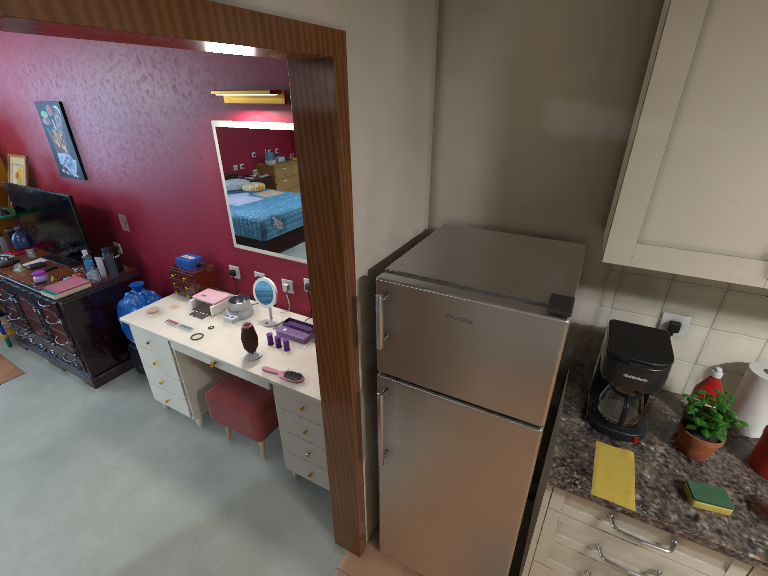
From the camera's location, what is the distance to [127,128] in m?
2.46

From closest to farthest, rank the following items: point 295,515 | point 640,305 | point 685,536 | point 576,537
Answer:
1. point 685,536
2. point 576,537
3. point 640,305
4. point 295,515

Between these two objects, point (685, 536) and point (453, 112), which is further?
point (453, 112)

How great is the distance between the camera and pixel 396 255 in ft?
4.92

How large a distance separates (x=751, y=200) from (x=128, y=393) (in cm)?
347.2

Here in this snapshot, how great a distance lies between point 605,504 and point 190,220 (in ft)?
8.46

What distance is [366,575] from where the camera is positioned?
1759mm

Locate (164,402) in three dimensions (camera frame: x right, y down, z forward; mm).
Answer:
(-1436, 749, 2552)

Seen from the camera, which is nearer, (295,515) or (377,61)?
(377,61)

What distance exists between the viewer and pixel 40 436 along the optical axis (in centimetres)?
248.1

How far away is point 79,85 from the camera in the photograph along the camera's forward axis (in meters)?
2.52

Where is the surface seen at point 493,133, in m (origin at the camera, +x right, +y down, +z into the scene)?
(0.407, -0.575, 1.452)

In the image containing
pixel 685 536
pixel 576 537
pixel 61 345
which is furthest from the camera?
pixel 61 345

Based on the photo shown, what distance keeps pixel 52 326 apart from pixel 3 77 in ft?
6.25

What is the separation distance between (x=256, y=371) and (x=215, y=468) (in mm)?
849

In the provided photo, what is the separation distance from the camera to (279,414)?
1.94 metres

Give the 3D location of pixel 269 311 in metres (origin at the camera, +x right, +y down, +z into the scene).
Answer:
(-0.652, 0.134, 2.221)

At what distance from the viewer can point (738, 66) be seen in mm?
859

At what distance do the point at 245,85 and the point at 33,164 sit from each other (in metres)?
2.58

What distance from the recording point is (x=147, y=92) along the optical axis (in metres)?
2.24

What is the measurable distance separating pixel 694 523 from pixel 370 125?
1.41 metres

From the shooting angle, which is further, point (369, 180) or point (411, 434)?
point (411, 434)

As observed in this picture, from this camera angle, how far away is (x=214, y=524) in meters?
1.97
